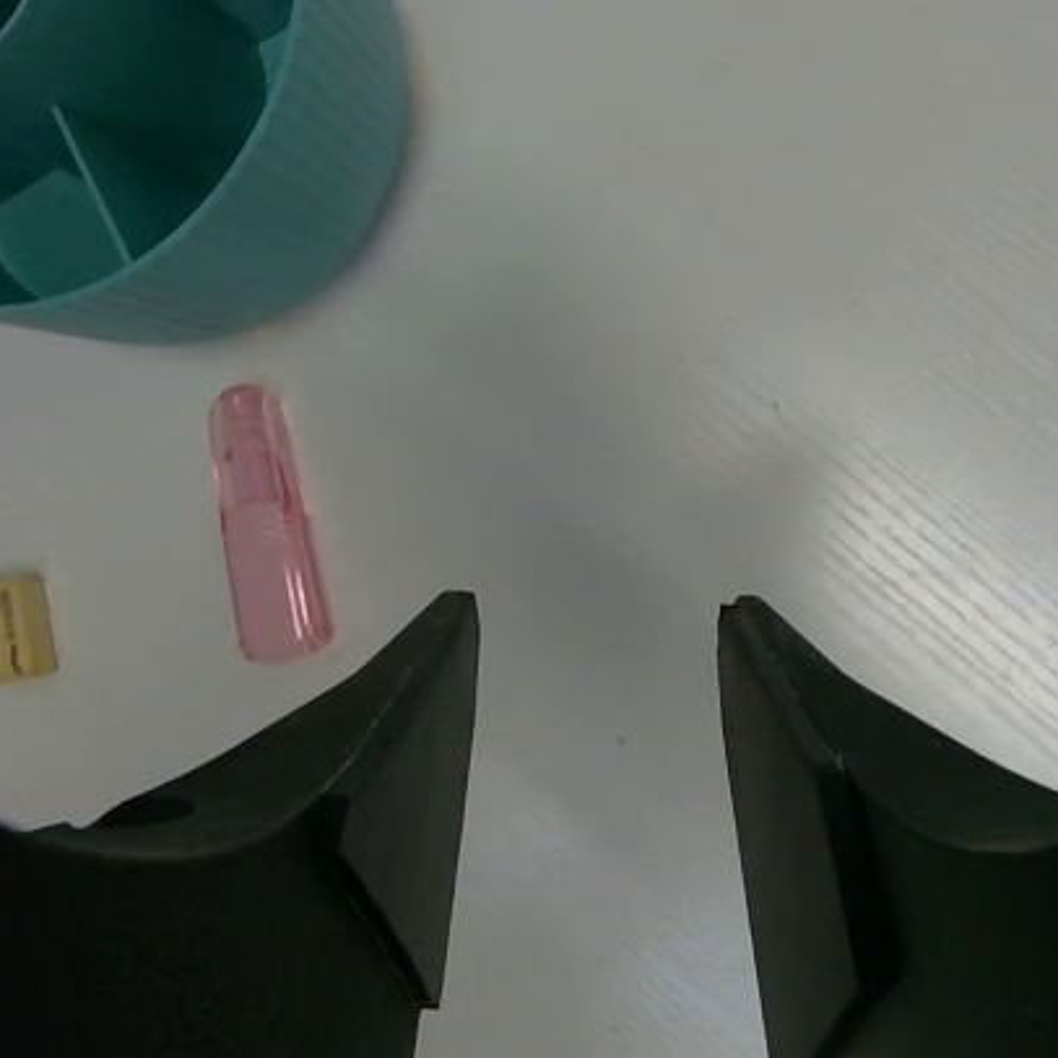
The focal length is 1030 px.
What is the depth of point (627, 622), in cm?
30.0
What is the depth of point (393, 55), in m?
0.284
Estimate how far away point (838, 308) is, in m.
0.292
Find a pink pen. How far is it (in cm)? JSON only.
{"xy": [279, 606], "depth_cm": 30.5}
